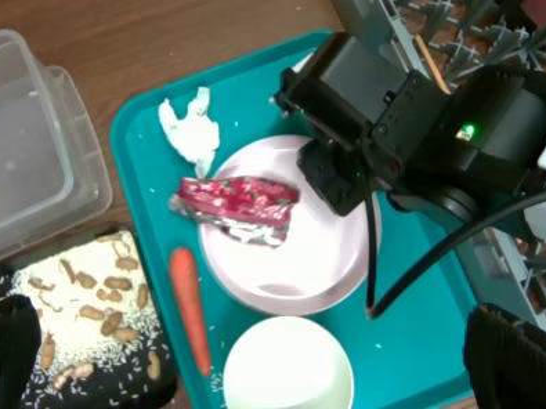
Prompt: If something struck the carrot on its left as seen in the photo, would the carrot move toward the edge or the middle of the frame?
Response: the middle

Prompt: If the gripper must move toward the carrot, should it shift right or left in this view?
Response: left

Prompt: If a banner gradually covered the image from the top down, which of the carrot or the red wrapper would be hidden first?
Response: the red wrapper

